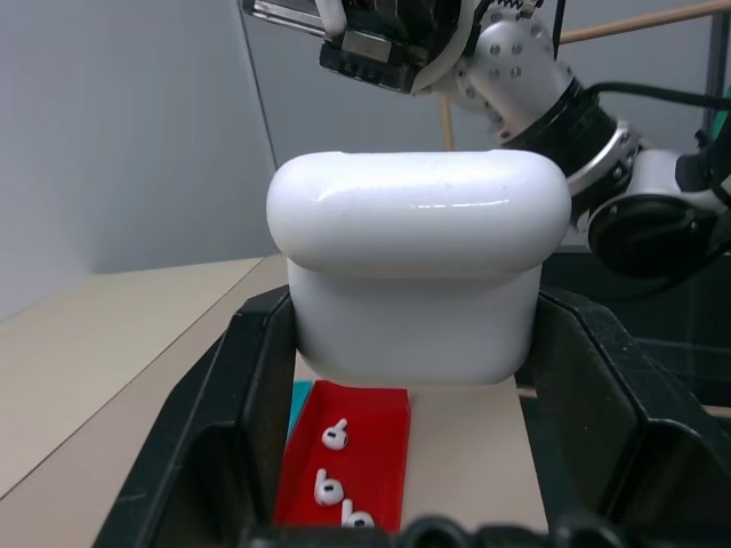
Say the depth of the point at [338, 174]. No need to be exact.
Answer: It's roughly 7 centimetres from the lens.
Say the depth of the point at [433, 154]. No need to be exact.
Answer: It's roughly 8 centimetres from the lens.
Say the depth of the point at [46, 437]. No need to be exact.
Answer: It's roughly 40 centimetres from the lens.
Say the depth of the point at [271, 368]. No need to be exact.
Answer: It's roughly 7 centimetres from the lens.
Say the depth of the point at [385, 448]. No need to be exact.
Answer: It's roughly 31 centimetres from the lens.
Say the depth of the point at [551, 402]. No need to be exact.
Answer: It's roughly 8 centimetres from the lens.
